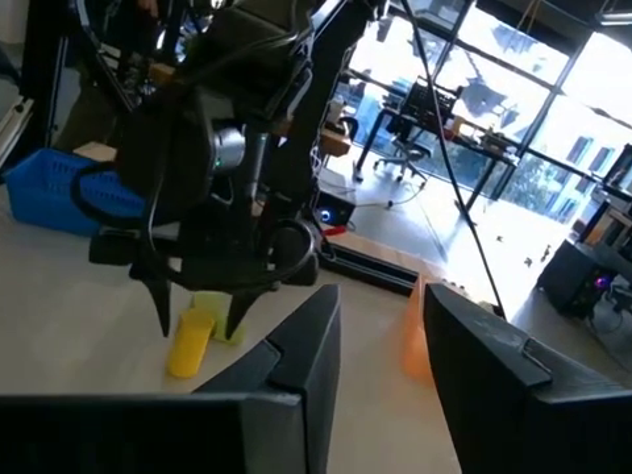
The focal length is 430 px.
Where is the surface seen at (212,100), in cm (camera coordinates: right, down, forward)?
(-6.1, -8.2, 26.1)

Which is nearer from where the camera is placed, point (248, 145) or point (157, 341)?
point (248, 145)

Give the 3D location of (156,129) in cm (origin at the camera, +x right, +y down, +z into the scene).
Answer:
(-9.4, -6.4, 26.0)

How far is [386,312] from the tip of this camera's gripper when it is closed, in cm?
56.0

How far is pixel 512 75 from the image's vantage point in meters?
4.066

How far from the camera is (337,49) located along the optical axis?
0.523 m

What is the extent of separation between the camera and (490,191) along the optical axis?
14.795ft

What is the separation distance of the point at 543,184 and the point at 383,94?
6.394ft

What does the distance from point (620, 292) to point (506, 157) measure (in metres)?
1.704

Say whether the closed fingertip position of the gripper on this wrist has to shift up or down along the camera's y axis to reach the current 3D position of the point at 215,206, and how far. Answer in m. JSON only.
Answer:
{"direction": "up", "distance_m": 0.040}

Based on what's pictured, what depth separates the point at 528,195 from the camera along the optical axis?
4.383 meters

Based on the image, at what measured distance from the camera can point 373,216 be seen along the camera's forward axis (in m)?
3.299

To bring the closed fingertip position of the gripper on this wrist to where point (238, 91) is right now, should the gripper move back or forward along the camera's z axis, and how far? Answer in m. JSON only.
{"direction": "forward", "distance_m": 0.177}

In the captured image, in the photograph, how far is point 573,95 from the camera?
158.23 inches

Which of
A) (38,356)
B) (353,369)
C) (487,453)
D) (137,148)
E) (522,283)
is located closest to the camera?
(487,453)

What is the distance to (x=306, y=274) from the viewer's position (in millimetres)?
376

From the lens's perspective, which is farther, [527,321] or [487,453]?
[527,321]

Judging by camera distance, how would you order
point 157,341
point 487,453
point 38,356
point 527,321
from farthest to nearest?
point 527,321 → point 157,341 → point 38,356 → point 487,453

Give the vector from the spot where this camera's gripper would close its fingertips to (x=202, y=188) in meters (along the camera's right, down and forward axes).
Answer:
(-0.086, -0.046, 0.149)

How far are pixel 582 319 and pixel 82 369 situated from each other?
3675 mm

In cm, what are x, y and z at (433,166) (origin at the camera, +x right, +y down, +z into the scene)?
(123.7, -73.7, 437.8)

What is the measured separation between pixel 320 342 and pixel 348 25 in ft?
1.659

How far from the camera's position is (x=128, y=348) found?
1.392ft

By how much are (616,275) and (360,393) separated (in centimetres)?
365.7

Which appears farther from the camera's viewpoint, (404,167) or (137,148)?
(404,167)

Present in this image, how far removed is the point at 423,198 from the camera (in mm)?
4263

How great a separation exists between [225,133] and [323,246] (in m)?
0.458
